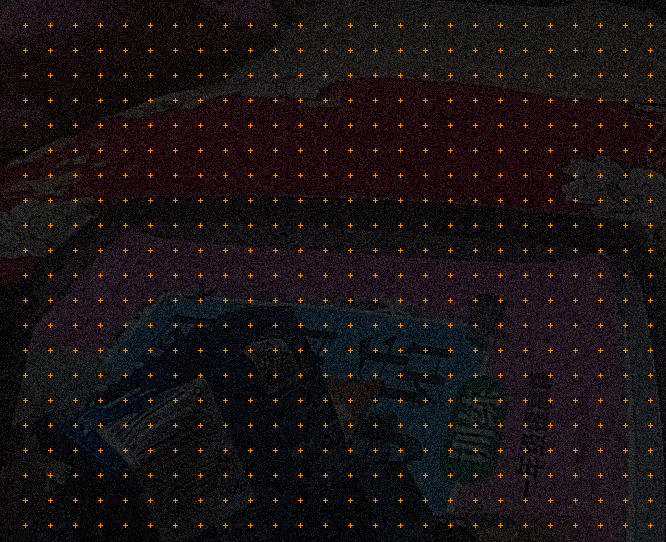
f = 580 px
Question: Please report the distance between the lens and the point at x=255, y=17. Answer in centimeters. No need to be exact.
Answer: approx. 103 cm

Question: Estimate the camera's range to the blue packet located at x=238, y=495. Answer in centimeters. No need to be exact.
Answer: approx. 10 cm

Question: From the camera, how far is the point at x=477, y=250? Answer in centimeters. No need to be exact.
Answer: approx. 28 cm

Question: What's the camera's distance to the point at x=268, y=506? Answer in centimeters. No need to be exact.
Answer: approx. 10 cm

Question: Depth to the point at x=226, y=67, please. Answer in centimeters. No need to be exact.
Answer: approx. 90 cm

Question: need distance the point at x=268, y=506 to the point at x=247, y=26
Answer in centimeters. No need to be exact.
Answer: approx. 102 cm

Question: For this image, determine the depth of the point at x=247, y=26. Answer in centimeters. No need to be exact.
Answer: approx. 98 cm

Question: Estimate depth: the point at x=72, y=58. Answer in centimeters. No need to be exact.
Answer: approx. 69 cm

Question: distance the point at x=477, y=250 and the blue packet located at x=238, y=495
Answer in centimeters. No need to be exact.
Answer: approx. 21 cm

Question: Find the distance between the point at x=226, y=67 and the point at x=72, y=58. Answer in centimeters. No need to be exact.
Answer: approx. 28 cm

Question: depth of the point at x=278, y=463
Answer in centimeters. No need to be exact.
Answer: approx. 10 cm

